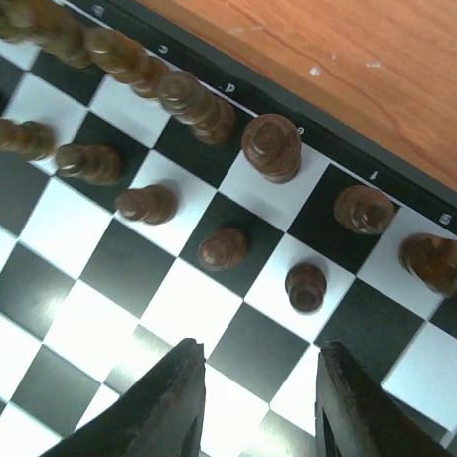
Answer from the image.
How far ahead of the fingertips is the dark pawn seen at (153, 204), measured along the gripper's pointing direction?
54 mm.
Does reaching the dark pawn seen at (153, 204) mean moving the hand left or right?
Left.
